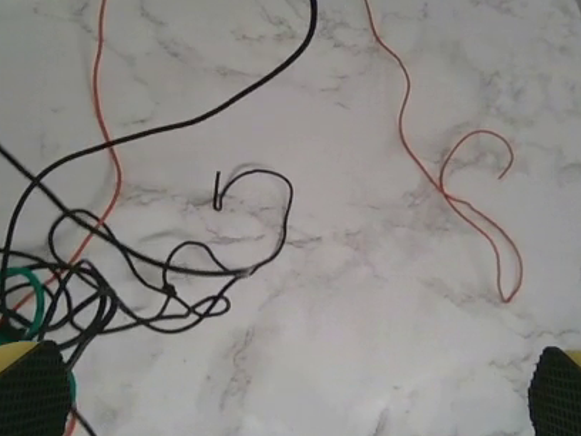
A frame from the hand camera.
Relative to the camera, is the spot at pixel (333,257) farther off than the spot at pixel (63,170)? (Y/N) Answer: Y.
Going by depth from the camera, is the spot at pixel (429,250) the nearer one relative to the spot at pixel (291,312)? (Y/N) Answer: N.
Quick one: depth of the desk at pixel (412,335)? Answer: 35.7 cm.
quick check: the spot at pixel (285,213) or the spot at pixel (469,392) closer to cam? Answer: The spot at pixel (285,213).
